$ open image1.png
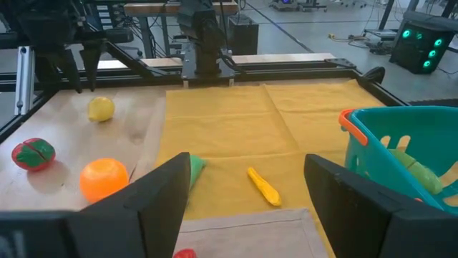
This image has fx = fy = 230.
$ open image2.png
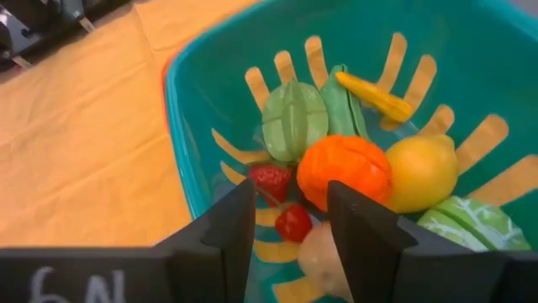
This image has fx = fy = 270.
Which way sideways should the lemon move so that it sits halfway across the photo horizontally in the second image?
left
